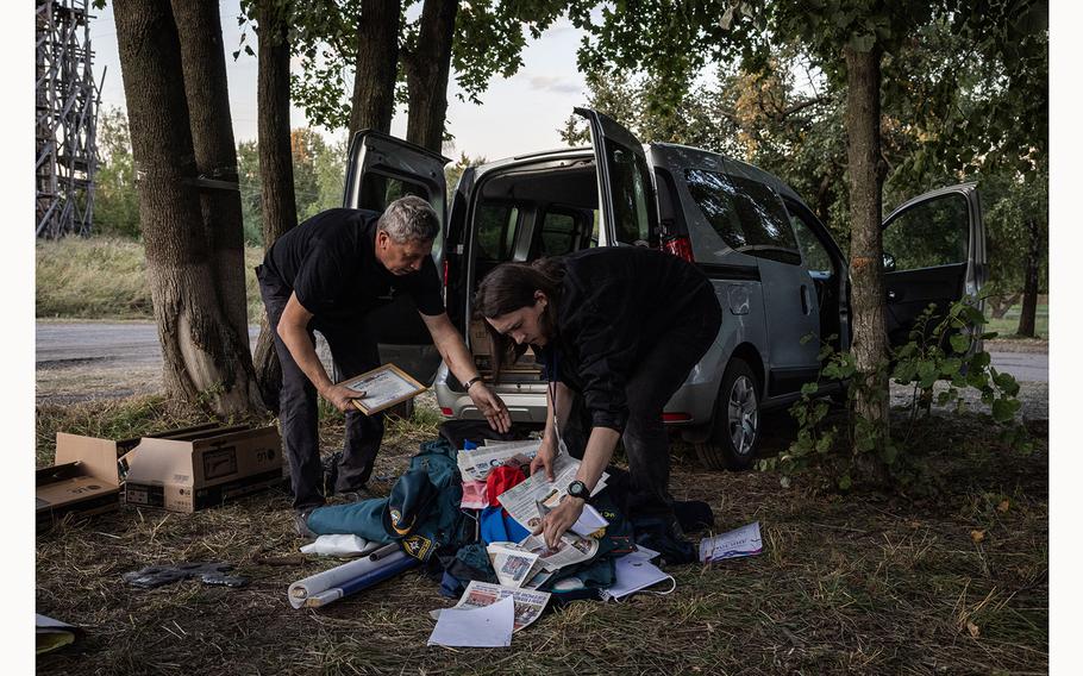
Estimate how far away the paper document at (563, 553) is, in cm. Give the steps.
Edges: (517, 547), (598, 543)
True size ≈ 30.1 cm
Size in the image = √((598 - 517)² + (547 - 543)²) = 81 px
Focal length ≈ 800 px
Distance = focal length × true size / size in the image = 800 × 30.1 / 81 = 297.3 cm
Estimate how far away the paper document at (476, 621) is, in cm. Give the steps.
Edges: (433, 628), (514, 628)
True size ≈ 27.5 cm
Size in the image = 514 - 433 = 81 px
Distance = focal length × true size / size in the image = 800 × 27.5 / 81 = 271.6 cm
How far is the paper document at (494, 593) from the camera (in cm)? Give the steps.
Edges: (459, 599), (542, 614)
True size ≈ 30.7 cm
Size in the image = √((542 - 459)² + (614 - 599)²) = 84 px
Distance = focal length × true size / size in the image = 800 × 30.7 / 84 = 292.4 cm
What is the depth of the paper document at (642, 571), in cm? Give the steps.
Edges: (604, 590), (673, 589)
True size ≈ 26.9 cm
Size in the image = √((673 - 604)² + (590 - 589)²) = 69 px
Distance = focal length × true size / size in the image = 800 × 26.9 / 69 = 311.9 cm
